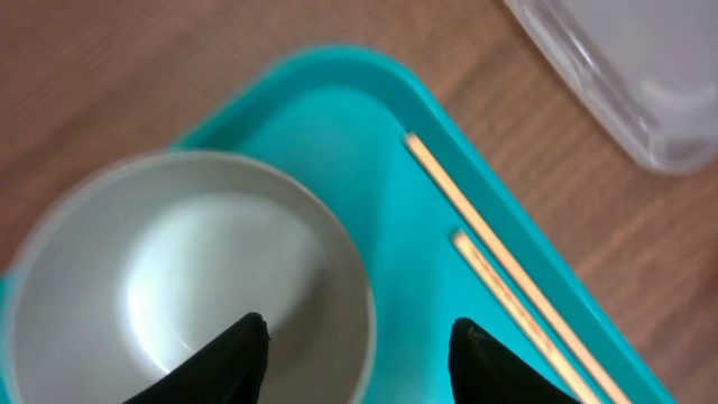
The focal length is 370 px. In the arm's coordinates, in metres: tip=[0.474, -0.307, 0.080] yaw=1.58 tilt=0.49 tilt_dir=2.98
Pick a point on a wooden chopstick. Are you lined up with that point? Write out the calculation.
Wooden chopstick: at (417, 149)
Going straight down, the gripper lands at: (345, 290)
Offset right in the picture ≈ 0.036 m
Offset up in the picture ≈ 0.062 m
Picture right, in the arm's axes = (cos(yaw), sin(yaw)) = (cos(1.58), sin(1.58)) = (-0.009, 1.000)
Picture up, in the arm's axes = (-sin(yaw), cos(yaw)) = (-1.000, -0.009)
Move = offset right × picture right + offset up × picture up = 0.036 × (-0.009, 1.000) + 0.062 × (-1.000, -0.009) = (-0.062, 0.035) m
Goal = tip + move = (0.474, -0.307) + (-0.062, 0.035) = (0.412, -0.272) m
Length of the move = √((-0.062)² + 0.035²) = 0.071 m
Lined up (within 0.02 m)? 0.071 ≥ 0.02, so no
